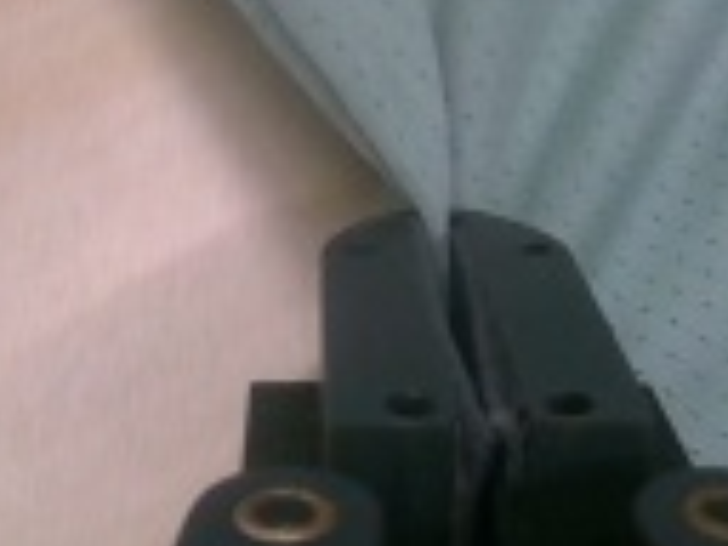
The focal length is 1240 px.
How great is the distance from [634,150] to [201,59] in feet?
0.138

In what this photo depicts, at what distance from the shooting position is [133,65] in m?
0.123

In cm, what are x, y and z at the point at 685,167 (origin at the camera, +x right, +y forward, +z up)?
(2.9, 11.5, 1.0)

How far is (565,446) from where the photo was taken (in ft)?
0.239

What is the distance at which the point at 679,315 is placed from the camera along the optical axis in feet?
0.350

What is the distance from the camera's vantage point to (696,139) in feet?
0.383

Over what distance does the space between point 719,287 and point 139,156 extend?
5.5 centimetres

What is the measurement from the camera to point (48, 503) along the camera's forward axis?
106 millimetres

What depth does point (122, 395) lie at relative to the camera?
111mm

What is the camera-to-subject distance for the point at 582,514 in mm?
74

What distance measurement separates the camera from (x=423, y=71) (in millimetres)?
108

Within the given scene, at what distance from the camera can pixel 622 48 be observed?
0.396 ft

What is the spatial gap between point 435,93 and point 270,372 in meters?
0.030

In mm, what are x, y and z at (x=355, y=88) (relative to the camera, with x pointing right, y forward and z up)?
(-1, 105, 16)

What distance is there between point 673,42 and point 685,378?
0.119ft

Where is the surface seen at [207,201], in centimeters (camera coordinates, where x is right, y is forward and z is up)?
(-1.5, 11.9, 0.7)
